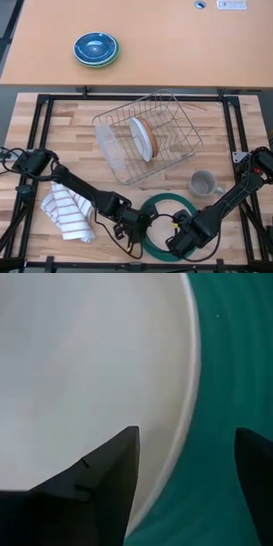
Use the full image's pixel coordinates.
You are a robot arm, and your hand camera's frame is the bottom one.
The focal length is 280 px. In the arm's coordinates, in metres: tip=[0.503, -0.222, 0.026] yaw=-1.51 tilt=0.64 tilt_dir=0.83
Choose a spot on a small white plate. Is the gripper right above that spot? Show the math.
Small white plate: at (53, 376)
Where the gripper would land: (199, 439)
Gap right in the image ~ -0.085 m
Gap up in the image ~ 0.035 m
Image right, in the arm's axes = (cos(yaw), sin(yaw)) = (cos(-1.51), sin(-1.51)) = (0.061, -0.998)
Image up, in the arm's axes = (-sin(yaw), cos(yaw)) = (0.998, 0.061)
Move = gap right * image right + gap up * image up = -0.085 * (0.061, -0.998) + 0.035 * (0.998, 0.061) = (0.030, 0.087) m
Target = tip + move = (0.503, -0.222) + (0.030, 0.087) = (0.533, -0.135) m
Length of the move = sqrt(0.030**2 + 0.087**2) = 0.092 m
Lined up (within 0.02 m)? 0.092 >= 0.02, so no
